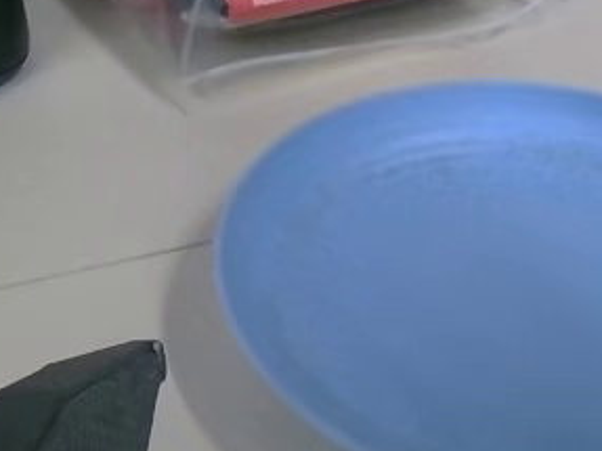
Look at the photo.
the point at (590, 265) observed depth: 10.2 in.
larger camera distance the point at (586, 108) or the point at (135, 447): The point at (586, 108).
the point at (475, 158) camera depth: 11.9 in.
depth reading for the point at (49, 70): 15.8 in.
the point at (158, 103)/the point at (391, 131) farther from lens: The point at (158, 103).
